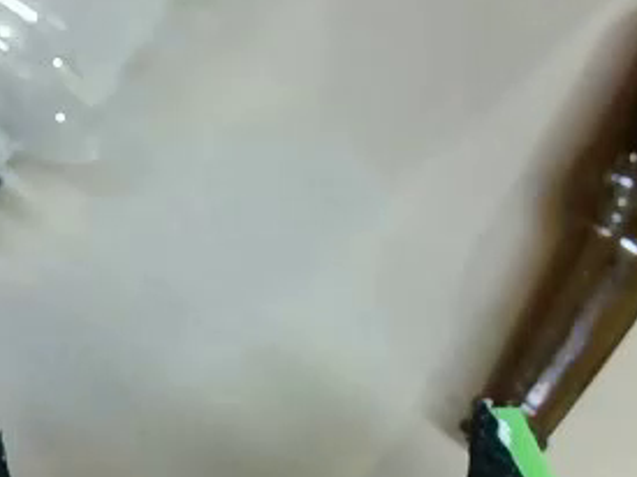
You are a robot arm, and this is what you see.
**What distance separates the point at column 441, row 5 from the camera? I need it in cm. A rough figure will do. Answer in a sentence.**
The distance between the lens and the point at column 441, row 5 is 28cm.

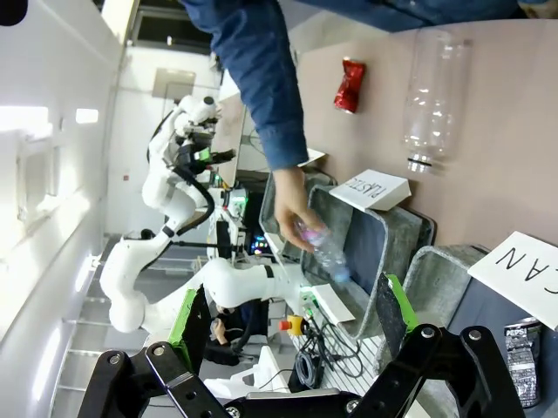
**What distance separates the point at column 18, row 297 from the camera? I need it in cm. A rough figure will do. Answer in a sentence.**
The distance between the lens and the point at column 18, row 297 is 198cm.

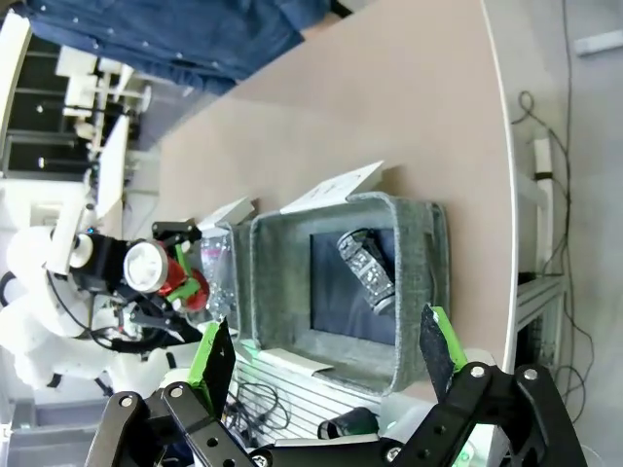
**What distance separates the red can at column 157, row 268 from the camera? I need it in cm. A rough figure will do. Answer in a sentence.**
The distance between the lens and the red can at column 157, row 268 is 34cm.

